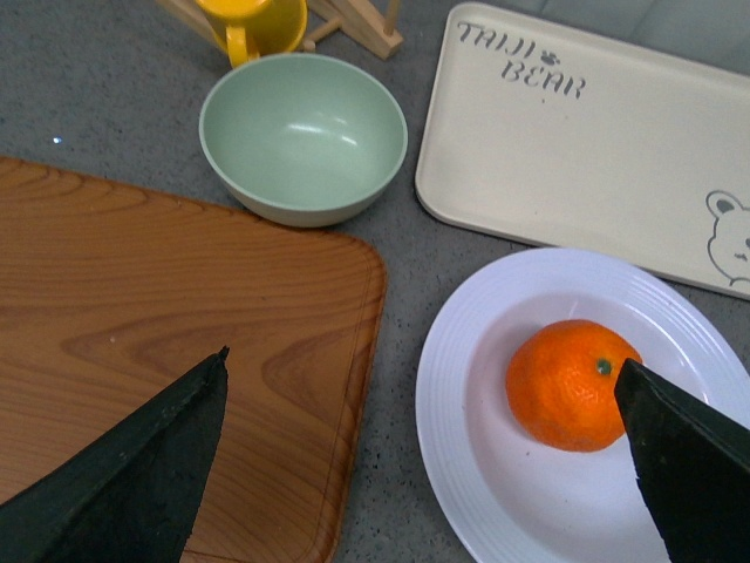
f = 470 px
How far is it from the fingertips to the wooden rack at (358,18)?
413 millimetres
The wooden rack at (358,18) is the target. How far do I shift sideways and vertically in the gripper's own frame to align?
left: 24 millimetres and up: 69 millimetres
